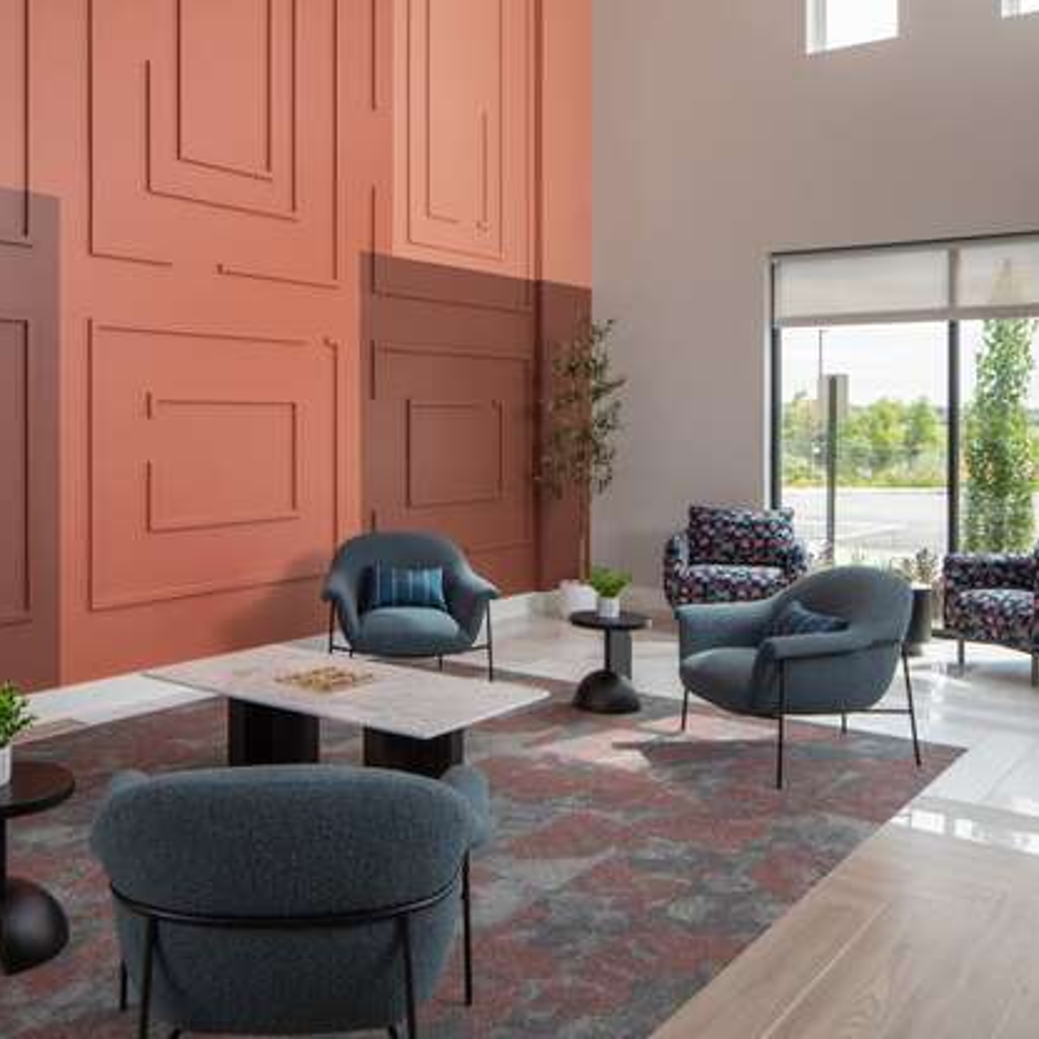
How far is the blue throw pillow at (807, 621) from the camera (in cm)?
512.7
